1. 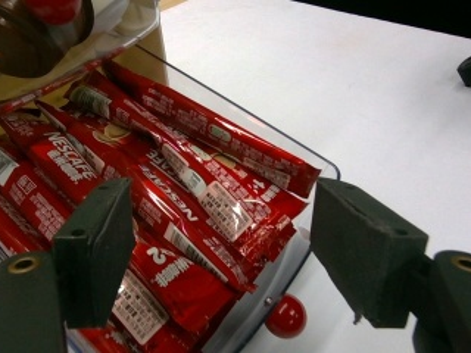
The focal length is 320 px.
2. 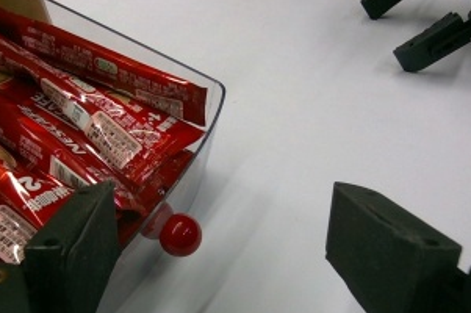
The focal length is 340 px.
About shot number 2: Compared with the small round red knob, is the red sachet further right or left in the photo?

Left.

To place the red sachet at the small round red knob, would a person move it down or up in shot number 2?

Down.

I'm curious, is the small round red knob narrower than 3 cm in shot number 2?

Yes.

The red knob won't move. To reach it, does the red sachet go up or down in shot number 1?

Down.

